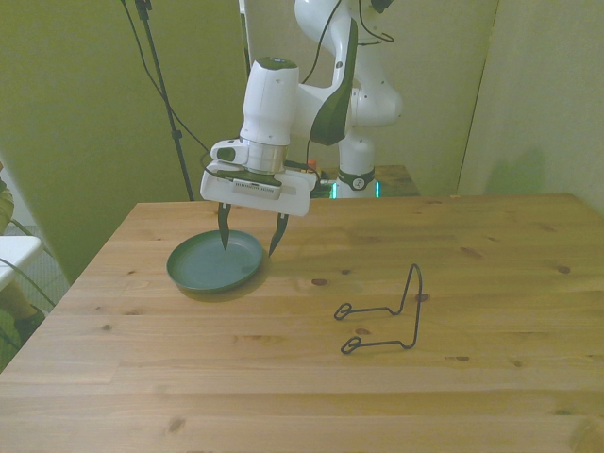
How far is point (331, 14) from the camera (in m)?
0.683
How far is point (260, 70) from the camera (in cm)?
56.7
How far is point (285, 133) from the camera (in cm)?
61.6
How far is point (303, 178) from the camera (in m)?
0.652
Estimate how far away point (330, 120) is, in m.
0.636
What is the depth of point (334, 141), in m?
0.672
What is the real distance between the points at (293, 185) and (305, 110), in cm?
13.2
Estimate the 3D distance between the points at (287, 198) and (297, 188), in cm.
2.7
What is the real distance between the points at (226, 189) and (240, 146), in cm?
8.8
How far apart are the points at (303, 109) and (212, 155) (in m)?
0.177
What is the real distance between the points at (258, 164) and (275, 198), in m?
0.078
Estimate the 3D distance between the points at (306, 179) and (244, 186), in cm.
11.0
